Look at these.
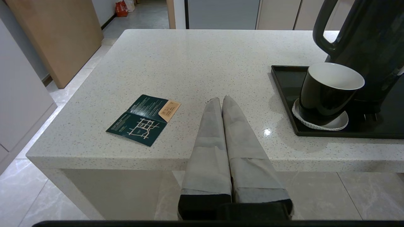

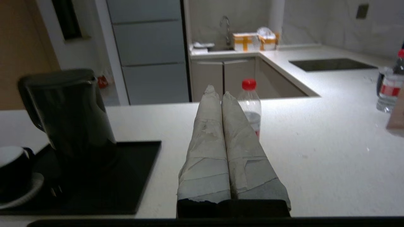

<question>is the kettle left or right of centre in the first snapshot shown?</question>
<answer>right</answer>
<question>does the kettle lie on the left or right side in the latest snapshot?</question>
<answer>left</answer>
